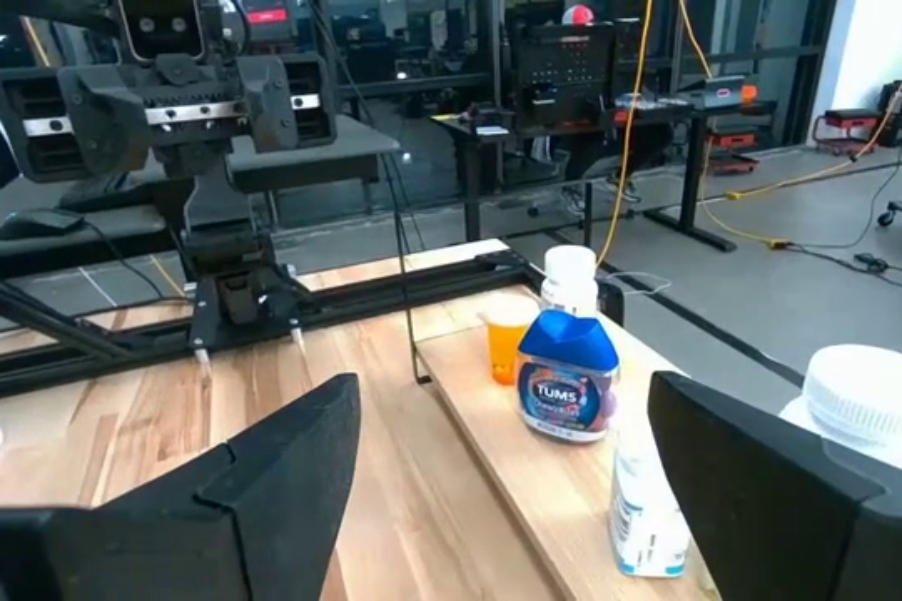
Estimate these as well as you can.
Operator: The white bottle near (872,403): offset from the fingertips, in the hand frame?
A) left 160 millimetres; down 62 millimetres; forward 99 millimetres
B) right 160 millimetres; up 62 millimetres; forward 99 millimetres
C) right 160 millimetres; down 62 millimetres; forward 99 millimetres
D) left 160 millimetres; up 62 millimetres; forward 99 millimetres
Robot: C
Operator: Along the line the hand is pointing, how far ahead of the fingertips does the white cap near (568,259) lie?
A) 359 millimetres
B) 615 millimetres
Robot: A
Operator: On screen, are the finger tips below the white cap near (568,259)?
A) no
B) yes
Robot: B
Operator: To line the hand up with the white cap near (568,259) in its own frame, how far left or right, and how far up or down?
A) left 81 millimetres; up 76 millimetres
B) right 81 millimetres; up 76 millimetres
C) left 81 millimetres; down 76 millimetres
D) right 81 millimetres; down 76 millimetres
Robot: D
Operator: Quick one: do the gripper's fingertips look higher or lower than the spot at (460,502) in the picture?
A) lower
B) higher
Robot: B
